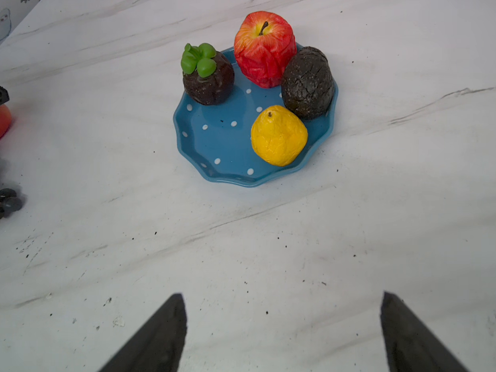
Prompt: To make space for a caption beside the green-topped dark fruit at pixel <207, 67>, away from the dark avocado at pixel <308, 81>, should the image be padded on the left or right edge?
Response: left

Prompt: Which appears later when sweeping across the photo from right to left, the green-topped dark fruit at pixel <207, 67> or the dark avocado?
Response: the green-topped dark fruit

